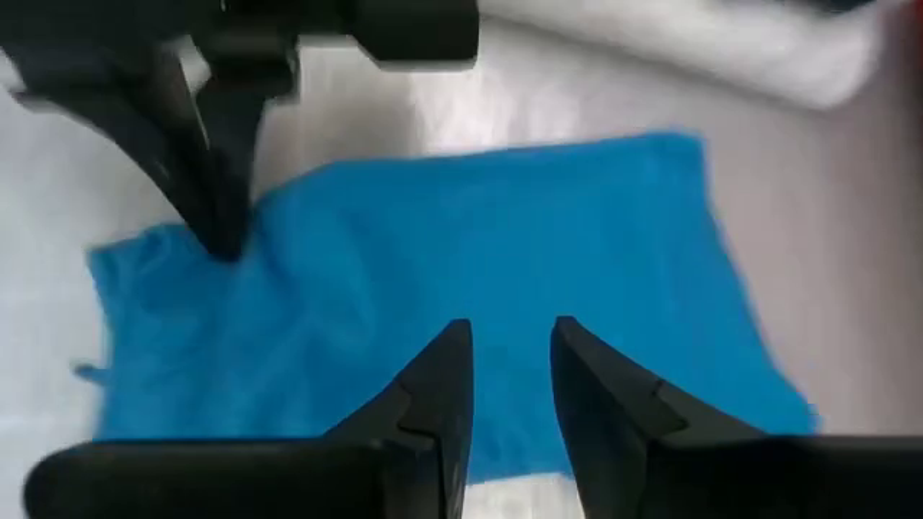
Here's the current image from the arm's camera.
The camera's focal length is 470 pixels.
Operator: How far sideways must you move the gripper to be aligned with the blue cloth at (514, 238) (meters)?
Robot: Right: 0.014 meters
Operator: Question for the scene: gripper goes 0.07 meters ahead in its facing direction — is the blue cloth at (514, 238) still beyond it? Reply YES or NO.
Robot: YES
